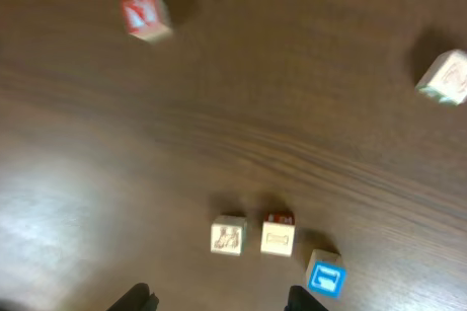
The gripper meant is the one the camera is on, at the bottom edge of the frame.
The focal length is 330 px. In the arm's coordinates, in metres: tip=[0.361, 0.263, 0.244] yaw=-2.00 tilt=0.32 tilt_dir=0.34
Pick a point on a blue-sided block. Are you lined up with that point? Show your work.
Blue-sided block: at (328, 274)
Where the gripper would land: (273, 169)
Offset right in the image ≈ 0.057 m
Offset up in the image ≈ -0.093 m
Image right, in the arm's axes = (cos(yaw), sin(yaw)) = (cos(-2.00), sin(-2.00)) = (-0.416, -0.909)
Image up, in the arm's axes = (-sin(yaw), cos(yaw)) = (0.909, -0.416)
Move = offset right × image right + offset up × image up = 0.057 × (-0.416, -0.909) + (-0.093) × (0.909, -0.416) = (-0.108, -0.013) m
Target = tip + move = (0.361, 0.263) + (-0.108, -0.013) = (0.253, 0.250) m
Distance to move = √((-0.108)² + (-0.013)²) = 0.109 m
Lined up (within 0.02 m)? 0.109 ≥ 0.02, so no
